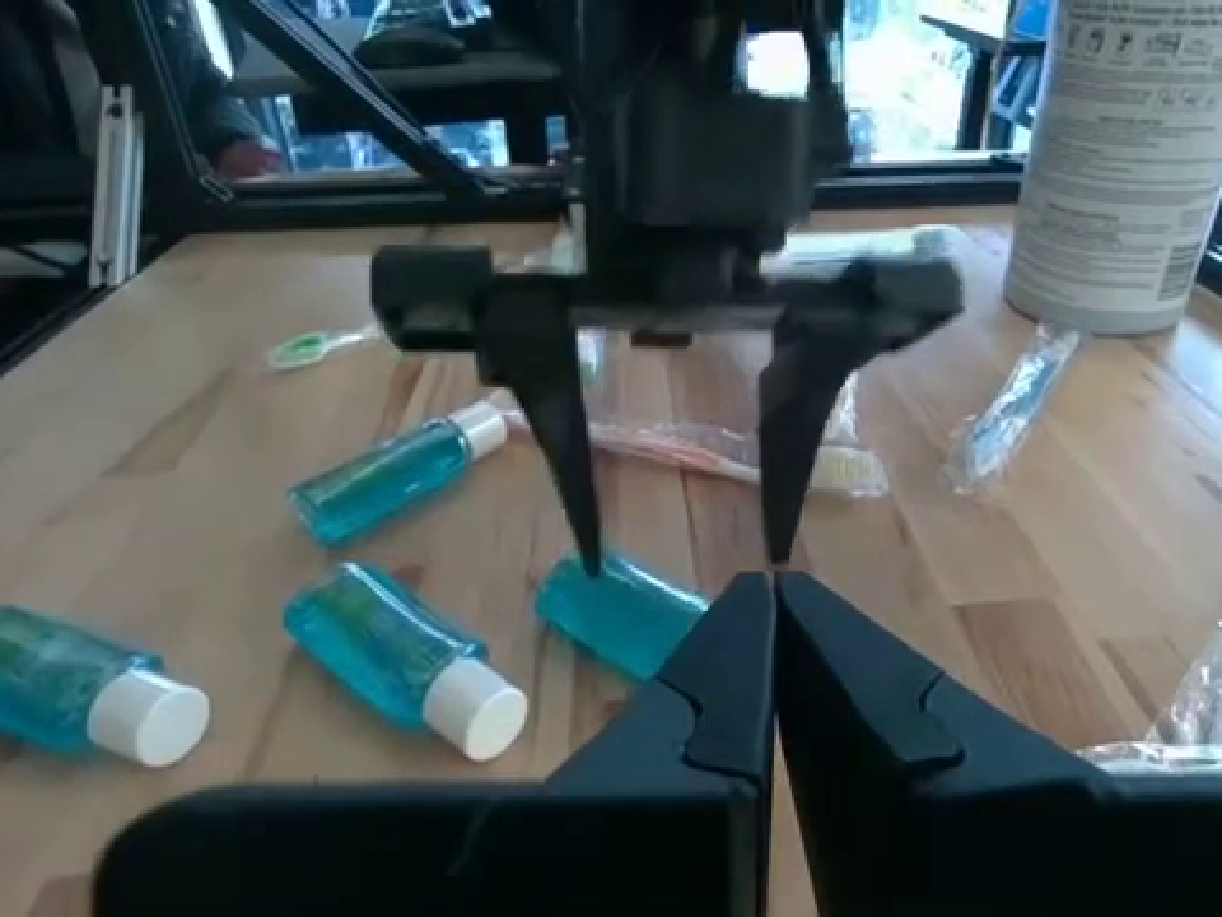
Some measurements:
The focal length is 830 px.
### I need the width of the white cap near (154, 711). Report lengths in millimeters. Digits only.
30

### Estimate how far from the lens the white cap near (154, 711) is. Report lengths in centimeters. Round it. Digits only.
23

